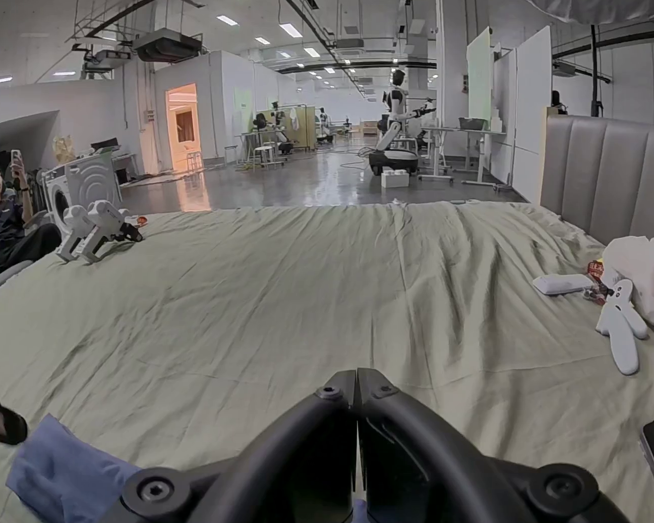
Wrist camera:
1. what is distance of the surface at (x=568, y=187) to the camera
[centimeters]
I'd estimate 66 cm.
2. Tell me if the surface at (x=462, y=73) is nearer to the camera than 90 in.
No
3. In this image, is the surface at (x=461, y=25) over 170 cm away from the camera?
Yes
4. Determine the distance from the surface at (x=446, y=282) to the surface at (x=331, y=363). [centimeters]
~27 cm
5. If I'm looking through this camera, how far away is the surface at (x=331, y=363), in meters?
Its depth is about 0.36 m.
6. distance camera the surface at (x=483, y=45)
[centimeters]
Approximately 260 cm.
